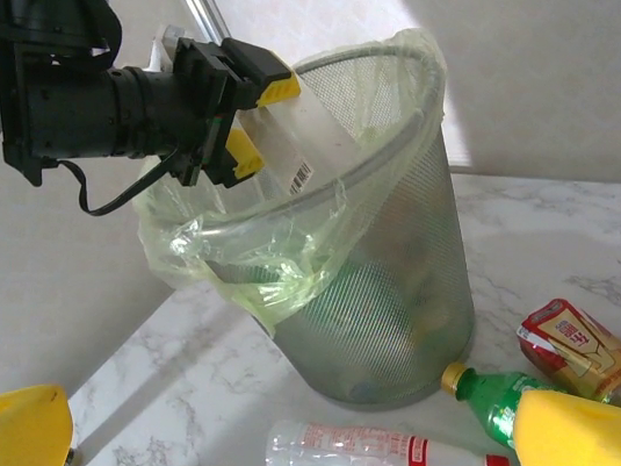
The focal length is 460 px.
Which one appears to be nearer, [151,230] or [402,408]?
[151,230]

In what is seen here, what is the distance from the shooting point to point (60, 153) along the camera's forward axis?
0.873 ft

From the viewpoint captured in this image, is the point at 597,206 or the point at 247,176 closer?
the point at 247,176

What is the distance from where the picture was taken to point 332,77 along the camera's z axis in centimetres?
47.5

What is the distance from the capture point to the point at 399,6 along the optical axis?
60.4 centimetres

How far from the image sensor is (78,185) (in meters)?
0.701

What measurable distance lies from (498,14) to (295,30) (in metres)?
0.319

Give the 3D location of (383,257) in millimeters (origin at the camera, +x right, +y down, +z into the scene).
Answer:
(51, 17, 326)

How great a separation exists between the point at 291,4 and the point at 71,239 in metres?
0.505

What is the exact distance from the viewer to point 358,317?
1.168 feet

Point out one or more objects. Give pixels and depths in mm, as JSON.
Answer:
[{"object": "bin", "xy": [412, 303], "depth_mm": 368}]

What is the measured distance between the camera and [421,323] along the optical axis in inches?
15.23

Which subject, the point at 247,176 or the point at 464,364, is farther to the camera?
the point at 464,364

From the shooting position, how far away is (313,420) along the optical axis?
1.597ft

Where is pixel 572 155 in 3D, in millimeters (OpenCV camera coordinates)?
(343, -102, 610)

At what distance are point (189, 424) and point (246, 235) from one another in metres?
0.369

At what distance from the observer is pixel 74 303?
0.724m

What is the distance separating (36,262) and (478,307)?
62.3 cm
